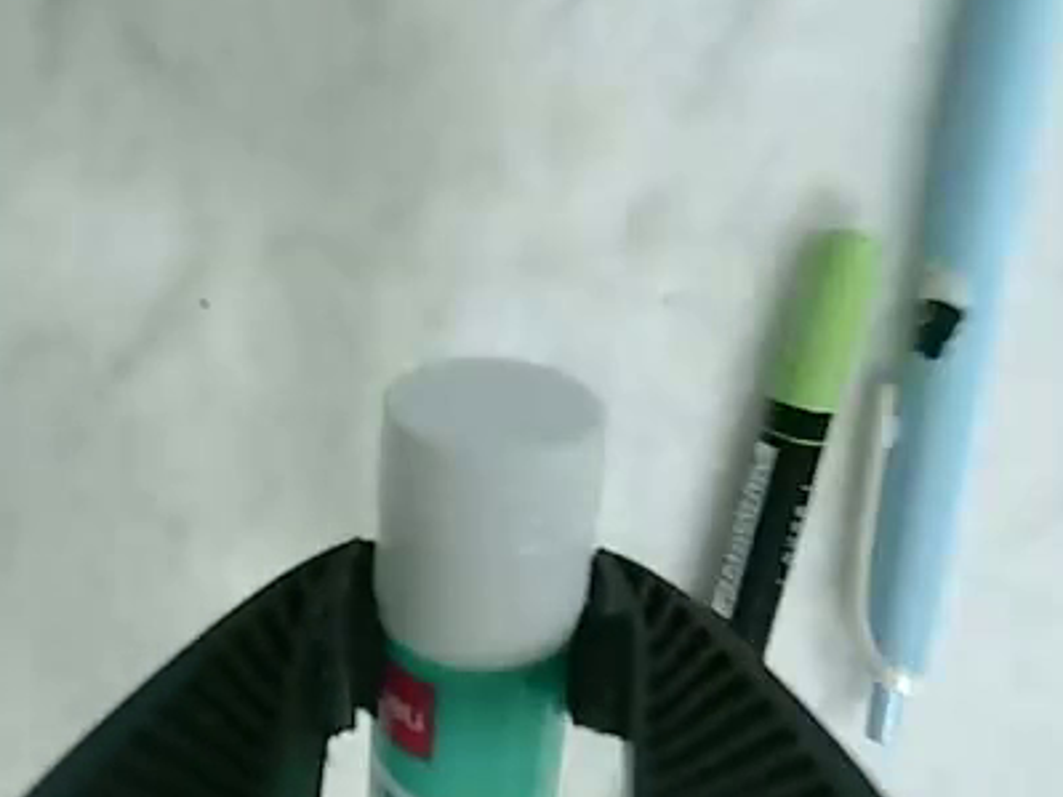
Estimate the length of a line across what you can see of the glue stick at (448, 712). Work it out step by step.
Physical size: about 2.0 cm
Opposite edges: (378, 708), (559, 720)
Apparent size = sqrt((559 - 378)^2 + (720 - 708)^2) = 181 px
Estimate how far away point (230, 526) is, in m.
0.184
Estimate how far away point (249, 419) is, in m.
0.180
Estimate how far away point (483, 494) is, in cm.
11.7
